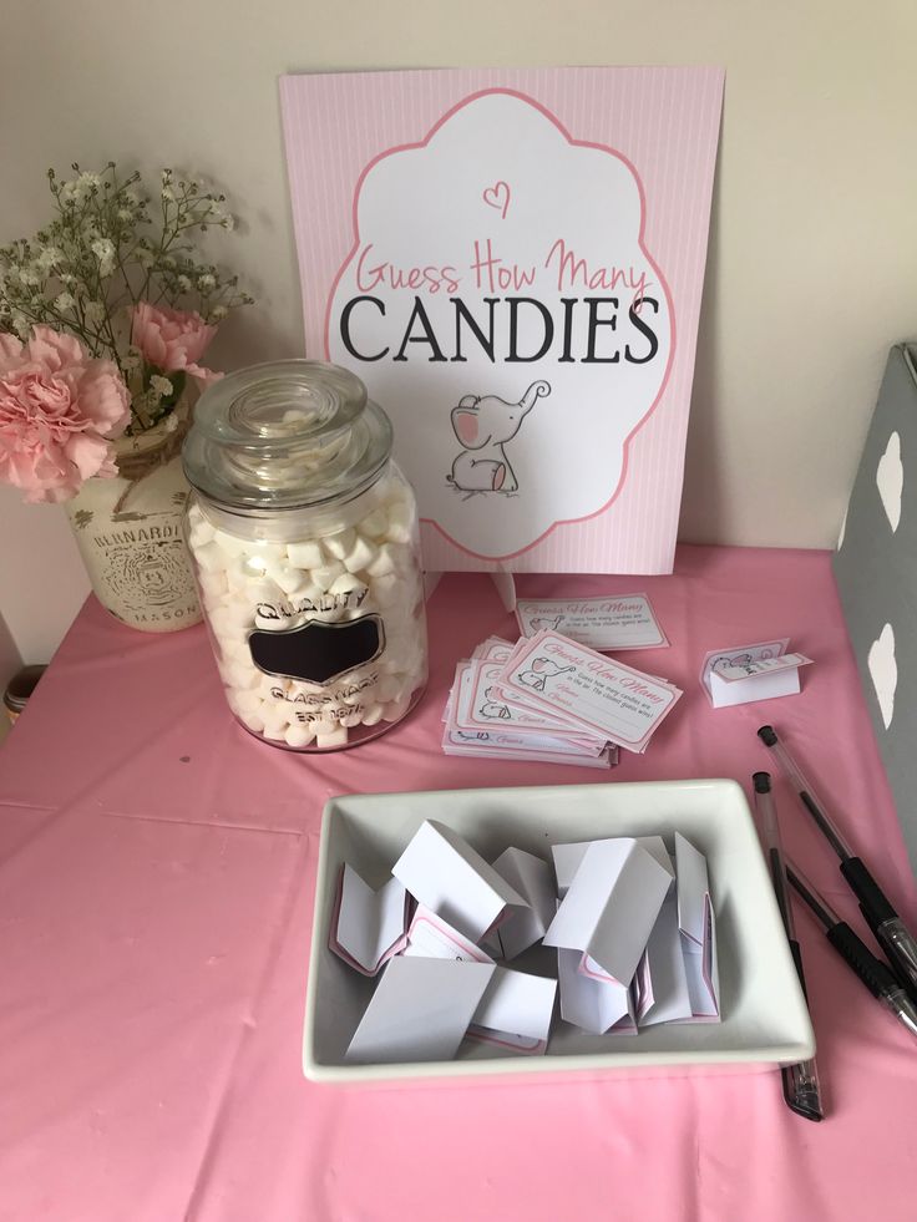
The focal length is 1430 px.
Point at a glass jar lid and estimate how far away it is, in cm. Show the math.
Pixel: (284, 437)
Edge pixels: (182, 450), (389, 425)
Size in the image = sqrt((389 - 182)**2 + (450 - 425)**2) = 209 px
Real size ~ 9.7 cm
Depth = focal length * real size / size in the image = 1430 * 9.7 / 209 = 66.4 cm
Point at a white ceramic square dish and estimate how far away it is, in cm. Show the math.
Pixel: (535, 828)
Edge pixels: (318, 903), (785, 944)
Size in the image = sqrt((785 - 318)**2 + (944 - 903)**2) = 469 px
Real size ~ 20.3 cm
Depth = focal length * real size / size in the image = 1430 * 20.3 / 469 = 61.9 cm
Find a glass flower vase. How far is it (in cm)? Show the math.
Pixel: (140, 533)
Edge pixels: (140, 434), (142, 630)
Size in the image = sqrt((142 - 140)**2 + (630 - 434)**2) = 196 px
Real size ~ 10.4 cm
Depth = focal length * real size / size in the image = 1430 * 10.4 / 196 = 75.9 cm
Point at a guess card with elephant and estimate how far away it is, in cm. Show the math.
Pixel: (516, 292)
Edge pixels: (456, 71), (591, 568)
Size in the image = sqrt((591 - 456)**2 + (568 - 71)**2) = 515 px
Real size ~ 25.8 cm
Depth = focal length * real size / size in the image = 1430 * 25.8 / 515 = 71.6 cm
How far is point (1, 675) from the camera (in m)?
0.94
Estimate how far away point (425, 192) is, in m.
0.69
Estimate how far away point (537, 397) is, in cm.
74.1
